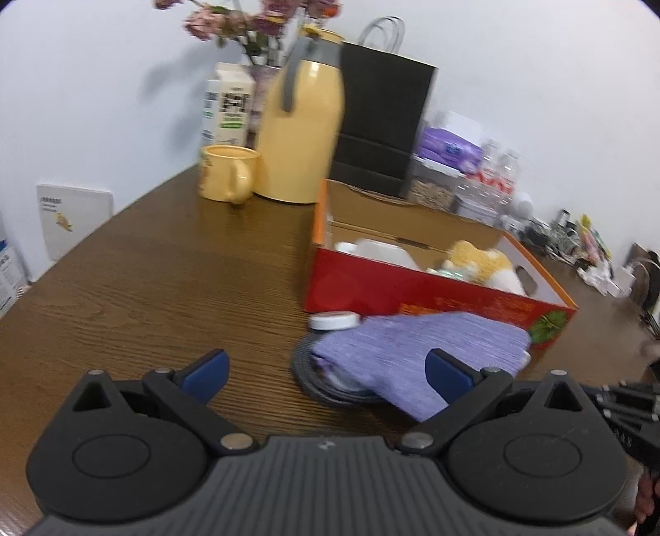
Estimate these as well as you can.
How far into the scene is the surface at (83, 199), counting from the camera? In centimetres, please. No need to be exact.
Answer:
76 cm
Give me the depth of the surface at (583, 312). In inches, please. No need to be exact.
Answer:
18 in
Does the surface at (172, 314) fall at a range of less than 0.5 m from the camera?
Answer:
Yes
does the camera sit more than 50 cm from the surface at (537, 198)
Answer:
Yes
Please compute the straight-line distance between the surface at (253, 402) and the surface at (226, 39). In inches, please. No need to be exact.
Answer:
24 in
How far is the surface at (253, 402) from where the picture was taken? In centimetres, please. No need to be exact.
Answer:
20 cm
